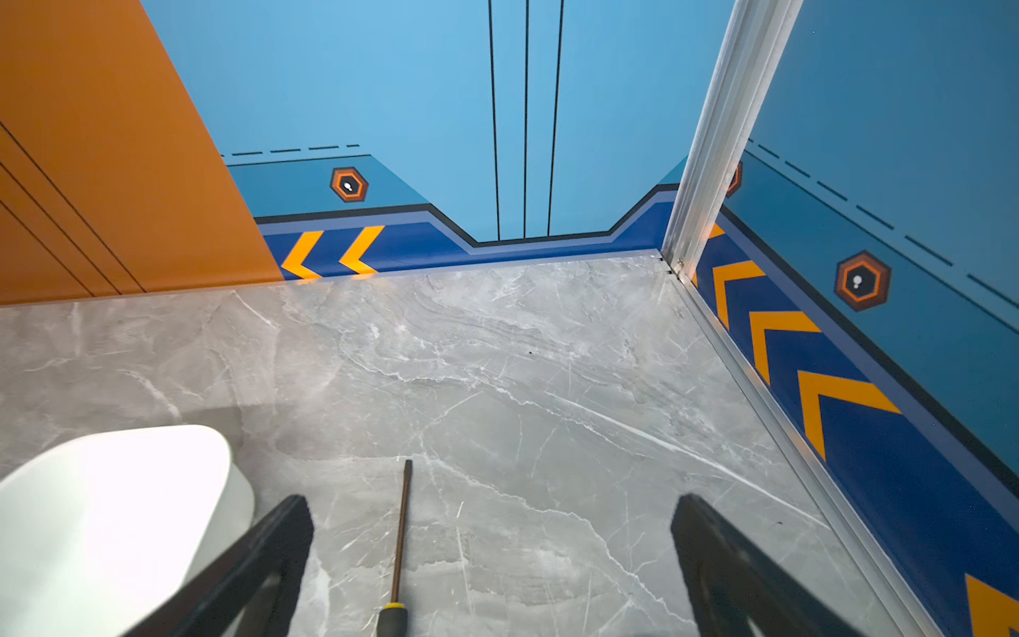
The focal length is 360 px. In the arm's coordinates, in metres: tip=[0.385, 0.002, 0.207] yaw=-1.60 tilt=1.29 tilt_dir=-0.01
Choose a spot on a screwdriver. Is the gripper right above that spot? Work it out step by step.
Screwdriver: at (398, 611)
Spot straight below the gripper: below the image
Gap right in the image ≈ -0.071 m
Gap up in the image ≈ 0.011 m
Image right, in the arm's axes = (cos(yaw), sin(yaw)) = (cos(-1.60), sin(-1.60)) = (-0.029, -1.000)
Image up, in the arm's axes = (-sin(yaw), cos(yaw)) = (1.000, -0.029)
Move = gap right × image right + gap up × image up = -0.071 × (-0.029, -1.000) + 0.011 × (1.000, -0.029) = (0.013, 0.071) m
Target = tip + move = (0.385, 0.002) + (0.013, 0.071) = (0.398, 0.073) m
Length of the move = √(0.013² + 0.071²) = 0.072 m
Lined up (within 0.02 m)? 0.072 ≥ 0.02, so no
